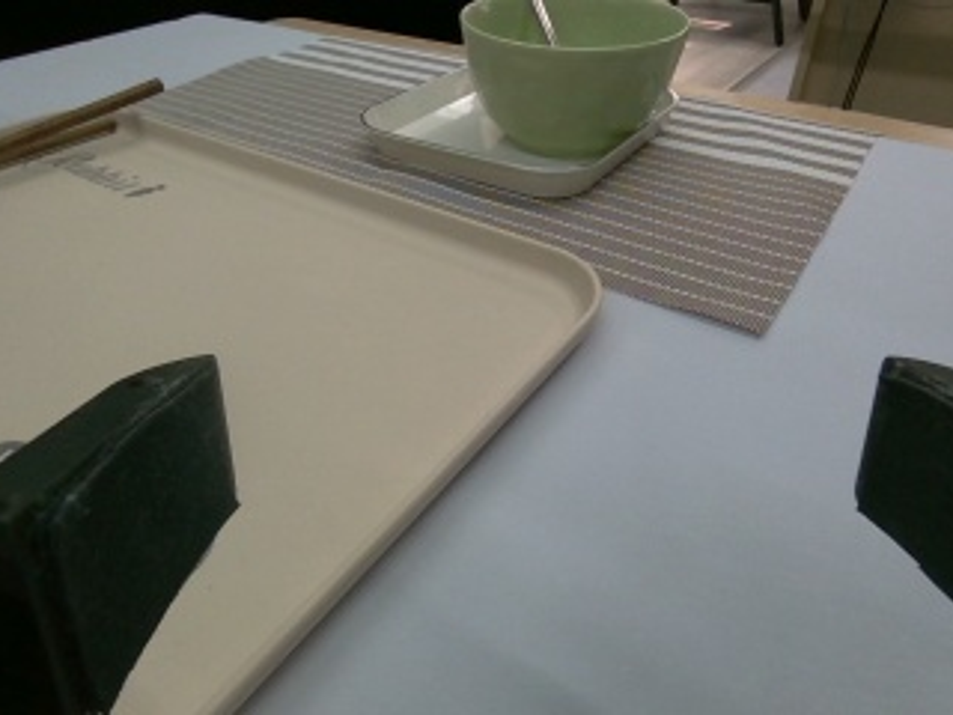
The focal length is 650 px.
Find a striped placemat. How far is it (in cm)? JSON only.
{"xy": [695, 230], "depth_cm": 30.0}
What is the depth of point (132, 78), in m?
0.487
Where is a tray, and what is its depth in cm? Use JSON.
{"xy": [153, 248], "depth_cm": 29.0}
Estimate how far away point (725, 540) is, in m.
0.174
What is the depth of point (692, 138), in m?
0.385
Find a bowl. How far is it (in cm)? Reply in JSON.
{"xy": [567, 96], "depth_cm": 31.8}
